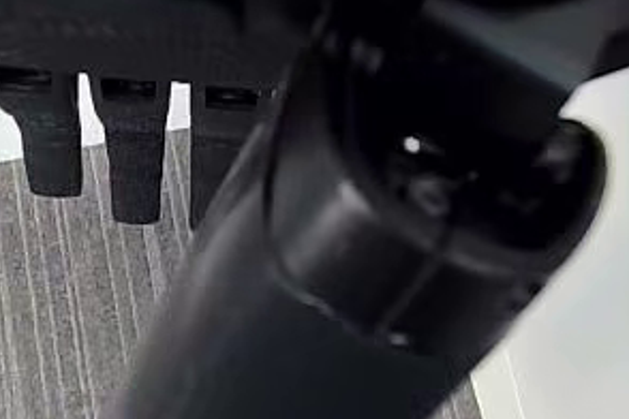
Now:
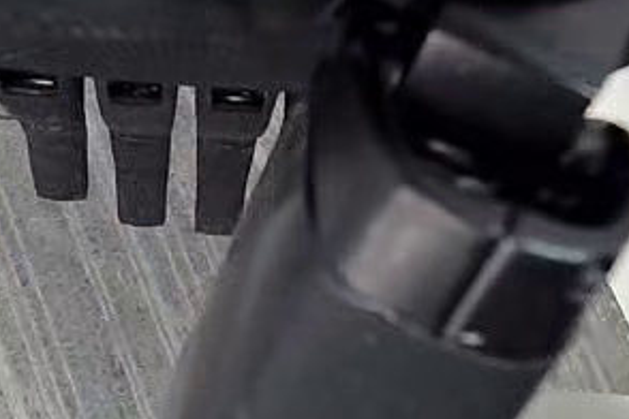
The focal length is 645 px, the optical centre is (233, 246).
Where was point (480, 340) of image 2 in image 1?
on the gripper
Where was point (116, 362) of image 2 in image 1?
out of view
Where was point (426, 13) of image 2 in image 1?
on the gripper
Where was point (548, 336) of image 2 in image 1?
on the gripper
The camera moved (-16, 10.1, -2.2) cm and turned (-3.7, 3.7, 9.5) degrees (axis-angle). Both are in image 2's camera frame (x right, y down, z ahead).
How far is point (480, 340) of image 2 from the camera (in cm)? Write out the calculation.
Match in image 1: it moves with the camera, so can't triangulate
Estimated depth ≈ 5.6 cm
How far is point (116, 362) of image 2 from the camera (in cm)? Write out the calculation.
Match in image 1: out of view, so can't triangulate
Estimated depth ≈ 67.0 cm
